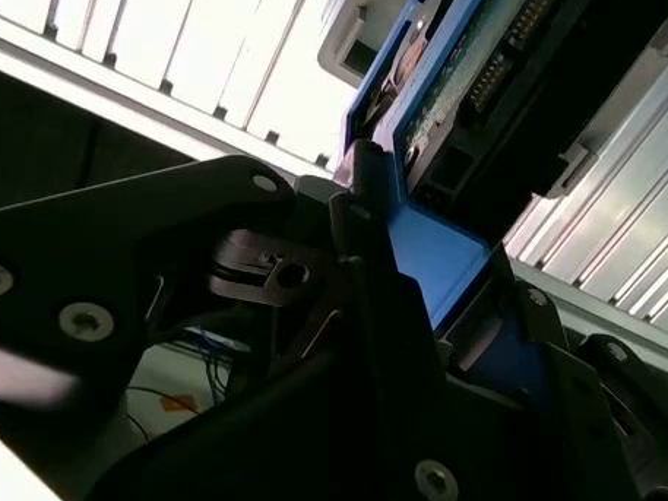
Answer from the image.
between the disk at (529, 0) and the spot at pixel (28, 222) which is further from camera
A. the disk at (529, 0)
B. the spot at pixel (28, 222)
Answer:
A
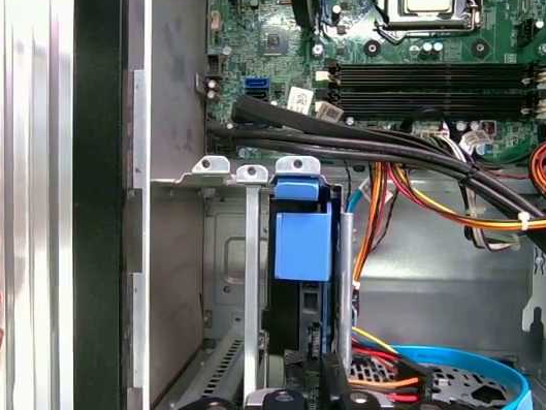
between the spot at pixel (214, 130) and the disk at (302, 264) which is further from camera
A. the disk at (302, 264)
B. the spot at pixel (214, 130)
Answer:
B
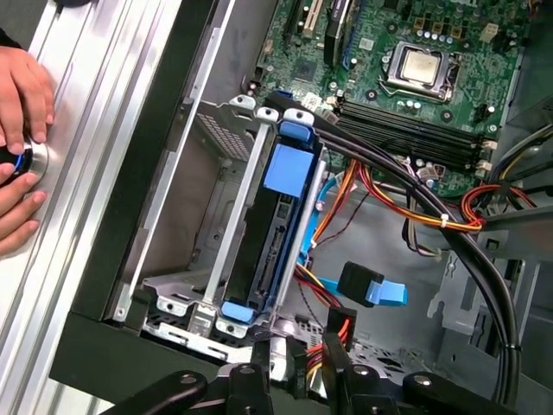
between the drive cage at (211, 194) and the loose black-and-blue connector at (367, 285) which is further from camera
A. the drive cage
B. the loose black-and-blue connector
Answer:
A
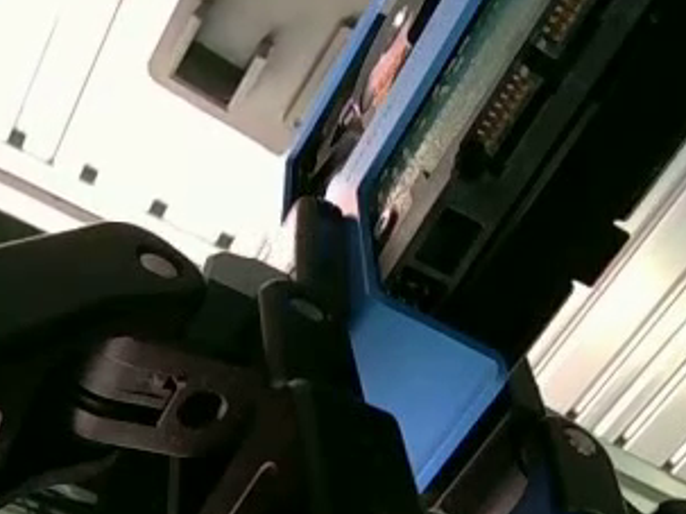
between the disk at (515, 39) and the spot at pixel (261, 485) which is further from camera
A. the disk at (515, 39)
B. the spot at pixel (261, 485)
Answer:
A
